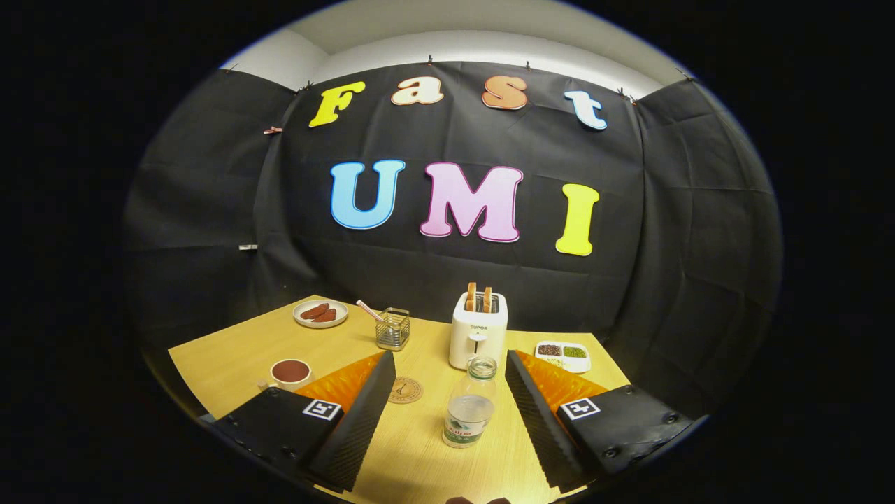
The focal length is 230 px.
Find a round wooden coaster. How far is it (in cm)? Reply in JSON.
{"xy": [405, 393], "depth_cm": 37.5}
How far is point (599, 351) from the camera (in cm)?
53.2
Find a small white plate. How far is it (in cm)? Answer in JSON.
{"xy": [303, 306], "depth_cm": 68.1}
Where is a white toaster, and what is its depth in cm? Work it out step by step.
Location: (477, 327)
Edge pixels: (452, 328), (505, 333)
Apparent span = sqrt((505 - 452)^2 + (333 - 328)^2) = 53 px
True span ≈ 11.3 cm
Depth = focal length * true span / apparent span = 230 * 11.3 / 53 = 49.0 cm
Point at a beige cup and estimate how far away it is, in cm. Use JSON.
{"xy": [290, 372], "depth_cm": 27.8}
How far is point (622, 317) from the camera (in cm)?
76.9
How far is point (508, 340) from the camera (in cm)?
62.9
